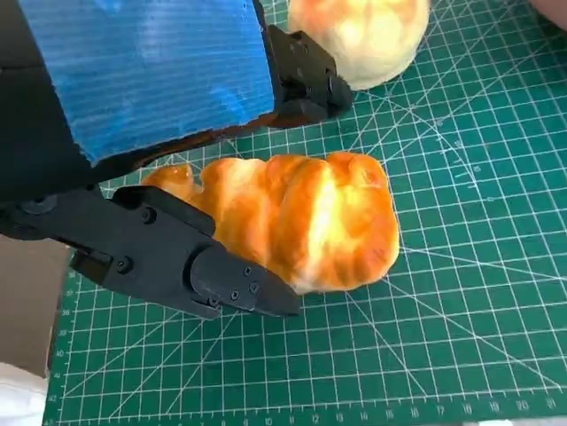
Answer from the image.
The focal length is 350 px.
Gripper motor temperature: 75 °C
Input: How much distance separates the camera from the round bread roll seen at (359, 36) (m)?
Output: 0.156
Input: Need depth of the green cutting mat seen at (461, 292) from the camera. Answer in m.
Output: 0.148
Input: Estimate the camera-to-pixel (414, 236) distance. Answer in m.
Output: 0.161
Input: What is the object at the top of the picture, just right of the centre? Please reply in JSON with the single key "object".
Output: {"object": "round bread roll"}
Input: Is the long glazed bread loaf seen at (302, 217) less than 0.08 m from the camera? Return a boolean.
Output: false
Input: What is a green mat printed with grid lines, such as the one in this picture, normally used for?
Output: Protecting a surface while cutting
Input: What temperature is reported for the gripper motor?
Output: 75 °C
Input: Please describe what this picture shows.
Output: A black robotic gripper with blue tape on it is positioned over a golden-brown bread loaf on a green gridded mat, with a round bread roll nearby.
